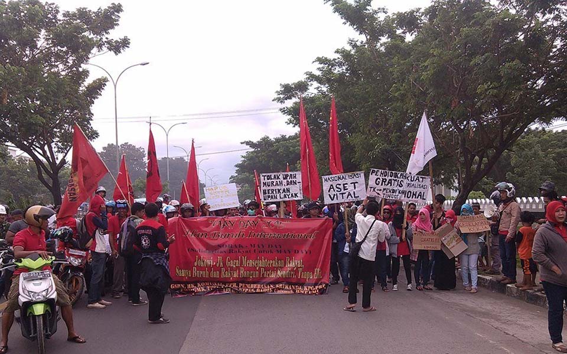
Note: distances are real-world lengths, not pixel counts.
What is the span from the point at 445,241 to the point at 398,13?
36.8ft

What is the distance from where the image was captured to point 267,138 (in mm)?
54375

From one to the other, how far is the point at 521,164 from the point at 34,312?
1339 inches

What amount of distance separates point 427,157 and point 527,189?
2682cm

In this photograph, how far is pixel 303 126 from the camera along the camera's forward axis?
460 inches

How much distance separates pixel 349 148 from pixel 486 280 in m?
19.7

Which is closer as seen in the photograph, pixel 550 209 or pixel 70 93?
pixel 550 209

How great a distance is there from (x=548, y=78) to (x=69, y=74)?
18012 mm

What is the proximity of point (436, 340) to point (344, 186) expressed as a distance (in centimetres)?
434

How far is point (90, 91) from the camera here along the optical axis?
23688mm

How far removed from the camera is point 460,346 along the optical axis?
6180mm

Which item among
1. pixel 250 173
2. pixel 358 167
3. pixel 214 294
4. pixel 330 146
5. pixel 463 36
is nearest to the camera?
pixel 214 294

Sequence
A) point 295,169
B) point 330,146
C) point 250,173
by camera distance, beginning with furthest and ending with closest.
1. point 250,173
2. point 295,169
3. point 330,146

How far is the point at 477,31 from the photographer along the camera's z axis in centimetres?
1335

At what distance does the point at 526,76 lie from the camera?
1323cm

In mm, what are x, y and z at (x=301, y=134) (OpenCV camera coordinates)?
(400, -952, 11539)

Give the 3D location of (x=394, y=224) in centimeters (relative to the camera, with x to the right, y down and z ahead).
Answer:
(227, 97, 1064)

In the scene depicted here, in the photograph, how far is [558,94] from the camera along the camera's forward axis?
1373 cm

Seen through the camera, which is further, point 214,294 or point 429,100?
point 429,100

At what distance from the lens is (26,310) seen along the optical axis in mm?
5777

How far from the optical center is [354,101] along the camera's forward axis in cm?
2250

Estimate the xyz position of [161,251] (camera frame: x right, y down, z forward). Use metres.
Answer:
(-1.74, 1.06, 7.39)

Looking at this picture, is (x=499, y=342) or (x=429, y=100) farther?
(x=429, y=100)
